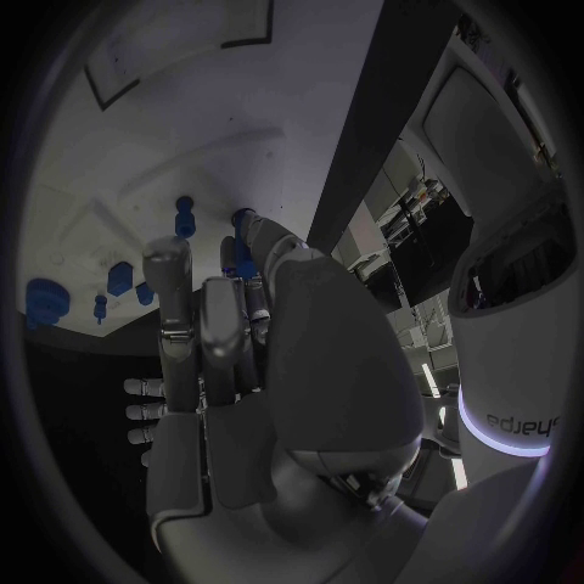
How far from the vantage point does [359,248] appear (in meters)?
1.325

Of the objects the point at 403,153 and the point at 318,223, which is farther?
the point at 403,153

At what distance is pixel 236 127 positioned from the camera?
7.3cm

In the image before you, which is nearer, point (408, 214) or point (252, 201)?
point (252, 201)

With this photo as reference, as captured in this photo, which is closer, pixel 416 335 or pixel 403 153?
pixel 403 153

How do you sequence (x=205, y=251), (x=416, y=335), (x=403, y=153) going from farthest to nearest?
(x=416, y=335)
(x=403, y=153)
(x=205, y=251)

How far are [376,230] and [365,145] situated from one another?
1619 millimetres

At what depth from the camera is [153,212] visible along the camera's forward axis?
0.274 ft

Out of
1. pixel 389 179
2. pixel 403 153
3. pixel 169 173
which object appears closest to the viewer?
pixel 169 173

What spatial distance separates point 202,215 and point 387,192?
1077mm

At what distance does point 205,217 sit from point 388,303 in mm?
1695

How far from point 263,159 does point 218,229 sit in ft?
0.206

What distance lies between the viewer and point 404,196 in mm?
771

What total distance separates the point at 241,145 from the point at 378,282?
66.87 inches

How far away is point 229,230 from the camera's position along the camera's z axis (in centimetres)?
13.9

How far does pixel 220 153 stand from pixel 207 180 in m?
0.018

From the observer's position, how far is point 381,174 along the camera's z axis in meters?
0.834

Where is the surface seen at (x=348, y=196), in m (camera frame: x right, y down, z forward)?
(0.075, -0.095, 0.184)

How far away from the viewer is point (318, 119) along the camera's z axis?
0.284 ft

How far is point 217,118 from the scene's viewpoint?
0.064 meters

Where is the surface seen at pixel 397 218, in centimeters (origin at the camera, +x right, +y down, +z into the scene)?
(74.5, -40.1, 93.7)

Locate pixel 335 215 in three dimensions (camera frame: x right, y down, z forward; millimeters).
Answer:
(65, -84, 213)

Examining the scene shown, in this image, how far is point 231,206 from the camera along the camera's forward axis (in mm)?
116
